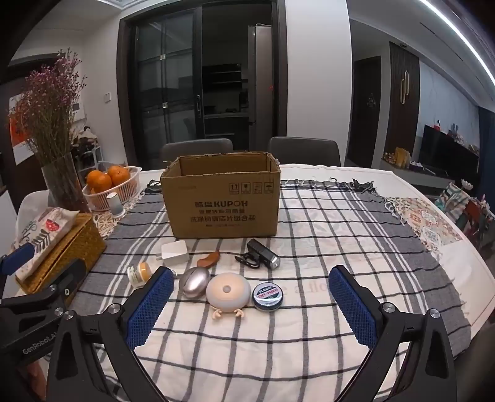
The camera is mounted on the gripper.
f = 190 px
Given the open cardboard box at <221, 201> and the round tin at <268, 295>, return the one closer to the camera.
round tin

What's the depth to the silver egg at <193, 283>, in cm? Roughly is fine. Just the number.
29

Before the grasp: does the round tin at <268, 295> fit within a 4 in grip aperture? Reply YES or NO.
YES

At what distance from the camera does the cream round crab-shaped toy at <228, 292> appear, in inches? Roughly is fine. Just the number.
10

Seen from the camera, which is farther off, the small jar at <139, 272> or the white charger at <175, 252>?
white charger

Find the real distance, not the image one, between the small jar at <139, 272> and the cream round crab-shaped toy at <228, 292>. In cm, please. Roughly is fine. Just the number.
16

